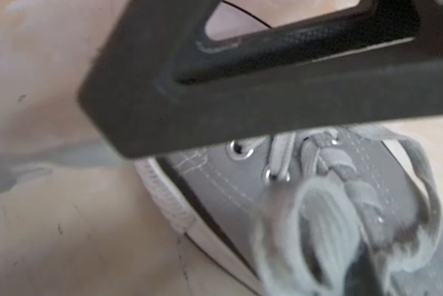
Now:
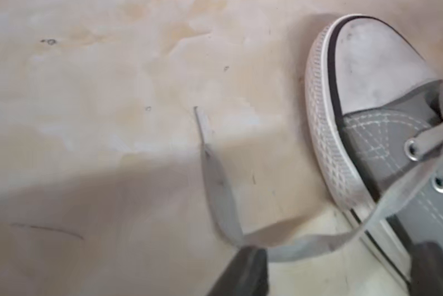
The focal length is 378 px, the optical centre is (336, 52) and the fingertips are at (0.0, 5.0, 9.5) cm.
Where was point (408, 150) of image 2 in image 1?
[232, 150]
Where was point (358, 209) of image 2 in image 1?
[191, 232]
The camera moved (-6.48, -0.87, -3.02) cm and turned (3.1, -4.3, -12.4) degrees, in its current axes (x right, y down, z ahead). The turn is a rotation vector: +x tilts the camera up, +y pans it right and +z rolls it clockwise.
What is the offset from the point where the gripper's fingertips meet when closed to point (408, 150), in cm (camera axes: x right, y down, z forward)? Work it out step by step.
Match in image 1: (232, 150)
Lens distortion: small
Without the rotation = (232, 150) rotated by (-3.1, 4.3, 12.4) degrees = (240, 148)
Parallax in x = 240 - 408 = -168 px
Pixels from centre = 240 - 336 = -96 px
Depth = (focal length × move right - pixels from centre × move ahead) / parallax = (378 × (-6.48) - (-96) × (-3.02)) / (-168) = (-2449.44 - 289.92) / (-168) = -2739.36 / (-168) = 16.3 cm
Right of the camera ≈ 3.1 cm
Down from the camera ≈ 3.9 cm
From the fingertips = (right, down, depth) - fingertips = (3.1, 3.9, 16.3) - (0.0, 5.0, 9.5) = (3.1, -1.1, 6.8) cm
Between the fingers? no
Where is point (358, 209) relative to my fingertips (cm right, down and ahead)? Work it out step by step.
Match in image 1: (191, 232)
Lens distortion: small
Without the rotation = (191, 232) rotated by (-3.1, 4.3, 12.4) degrees = (182, 219)
Parallax in x = 182 - 358 = -176 px
Pixels from centre = 182 - 336 = -154 px
Depth = (focal length × move right - pixels from centre × move ahead) / parallax = (378 × (-6.48) - (-154) × (-3.02)) / (-176) = (-2449.44 - 465.08) / (-176) = -2914.52 / (-176) = 16.6 cm
Right of the camera ≈ 1.0 cm
Down from the camera ≈ 6.4 cm
From the fingertips = (right, down, depth) - fingertips = (1.0, 6.4, 16.6) - (0.0, 5.0, 9.5) = (1.0, 1.4, 7.1) cm
Between the fingers? no
